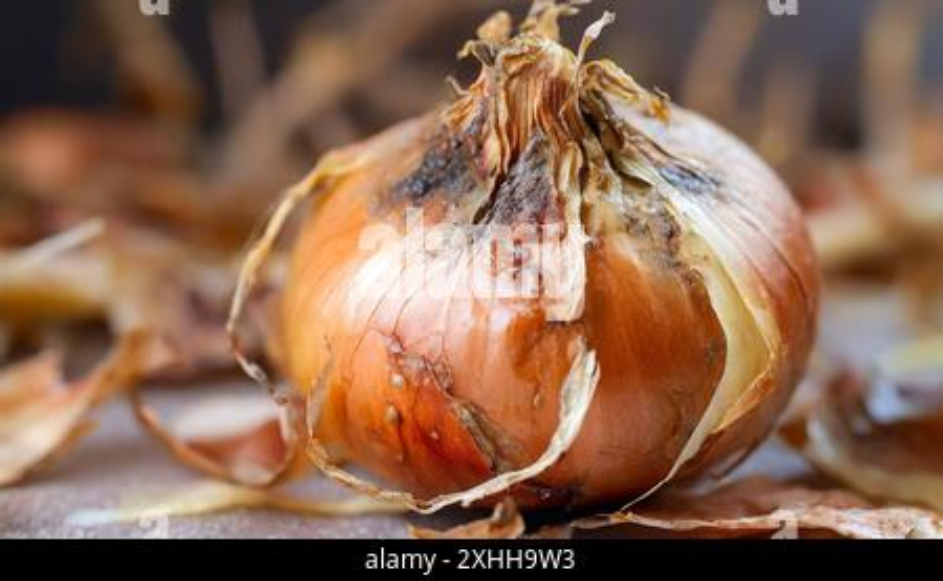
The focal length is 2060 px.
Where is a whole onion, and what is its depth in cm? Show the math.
Pixel: (543, 288)
Opposite edges: (233, 313), (812, 259)
Apparent size = √((812 - 233)² + (313 - 259)²) = 582 px
Physical size ≈ 8.4 cm
Depth = focal length · physical size / apparent size = 2060 · 8.4 / 582 = 29.7 cm
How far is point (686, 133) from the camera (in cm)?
31.9
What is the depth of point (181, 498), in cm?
33.3
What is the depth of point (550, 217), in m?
0.294
